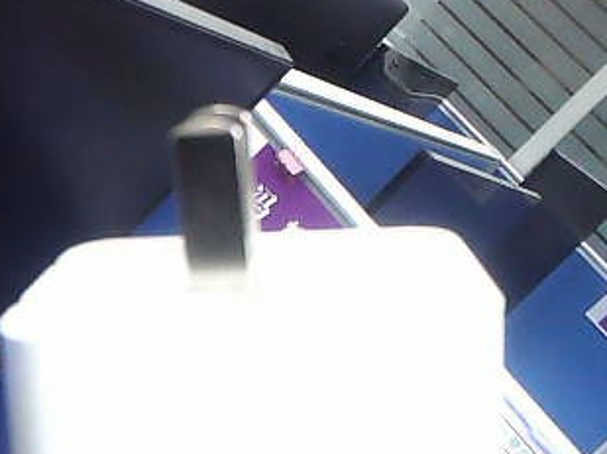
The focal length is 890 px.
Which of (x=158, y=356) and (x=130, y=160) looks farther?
(x=130, y=160)

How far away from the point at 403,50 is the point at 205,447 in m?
1.835

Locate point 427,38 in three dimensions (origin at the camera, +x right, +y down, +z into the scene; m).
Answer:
(0.258, -0.395, 1.836)

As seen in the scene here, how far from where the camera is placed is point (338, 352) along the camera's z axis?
0.077m

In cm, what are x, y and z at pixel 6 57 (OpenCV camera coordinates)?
(-12.4, -7.1, 38.3)

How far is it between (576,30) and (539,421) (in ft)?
4.025

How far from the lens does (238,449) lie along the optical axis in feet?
0.260

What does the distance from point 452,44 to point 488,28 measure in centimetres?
7.9

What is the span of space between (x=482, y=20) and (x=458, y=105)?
180 mm

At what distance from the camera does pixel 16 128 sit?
1.410 ft

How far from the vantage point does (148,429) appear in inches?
3.10

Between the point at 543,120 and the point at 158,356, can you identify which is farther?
the point at 543,120

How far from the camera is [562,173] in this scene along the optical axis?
144.5cm

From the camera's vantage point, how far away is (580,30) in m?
1.704

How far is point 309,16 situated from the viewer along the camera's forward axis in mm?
1252

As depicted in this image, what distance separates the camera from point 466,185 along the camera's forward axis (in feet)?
3.564

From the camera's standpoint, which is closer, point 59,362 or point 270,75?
point 59,362
